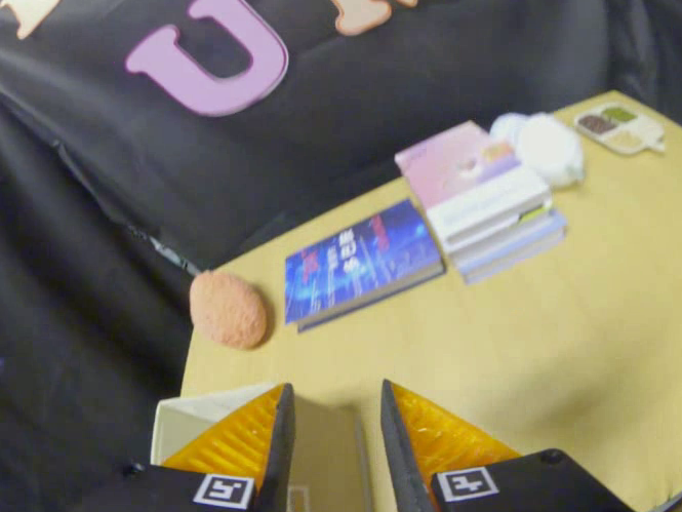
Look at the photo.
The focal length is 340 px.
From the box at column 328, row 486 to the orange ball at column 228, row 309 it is 374 mm.
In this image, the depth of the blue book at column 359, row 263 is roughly 532 mm.
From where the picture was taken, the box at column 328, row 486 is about 247 mm away.
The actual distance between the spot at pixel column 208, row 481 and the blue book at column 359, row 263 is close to 477 mm.
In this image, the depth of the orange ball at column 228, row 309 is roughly 539 mm.
